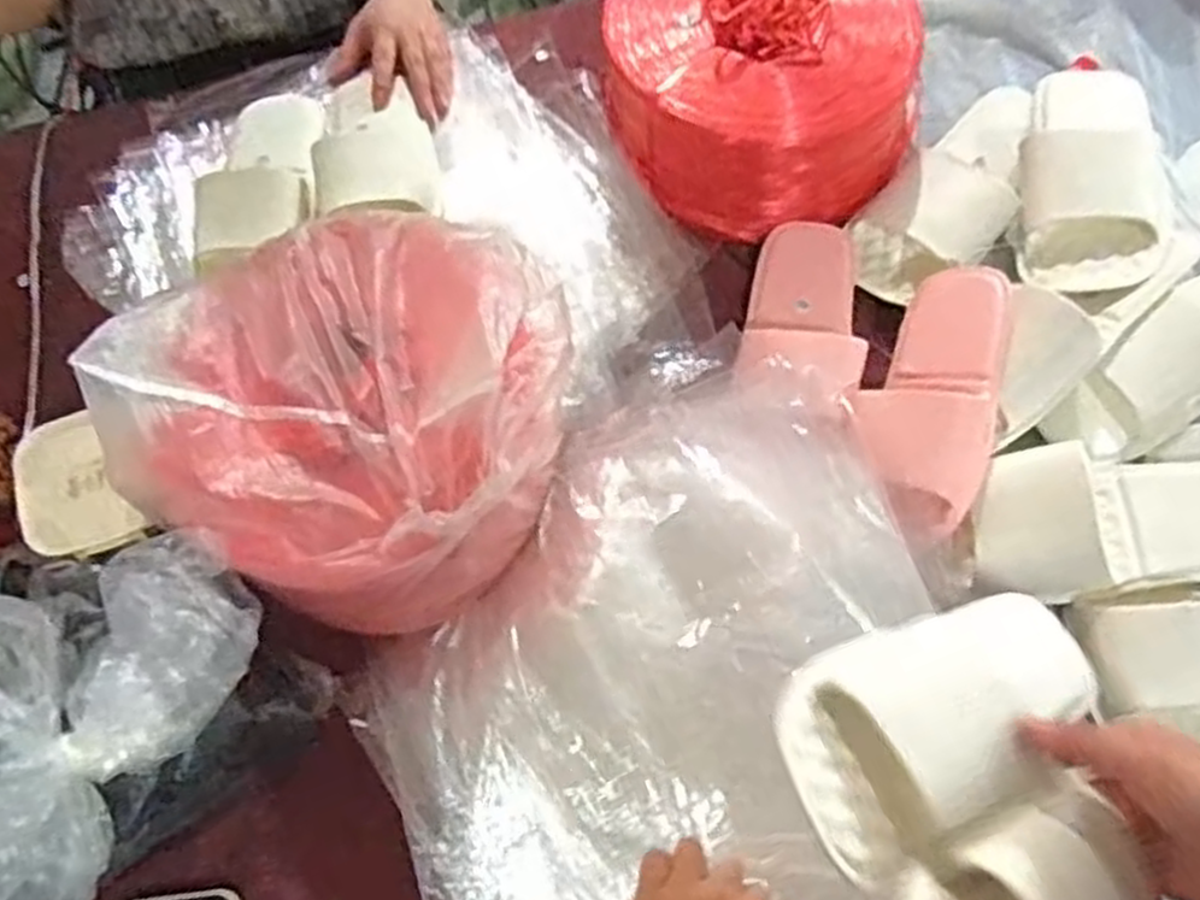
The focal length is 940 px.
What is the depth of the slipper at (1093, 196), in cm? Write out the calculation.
Opposite edges: (1096, 69), (1096, 293)
True size parallel to the image plane ≈ 18.6 cm
Size in pixels = 293 - 69 = 224 px
Distance = focal length × true size / size in pixels = 940 × 18.6 / 224 = 78.1 cm
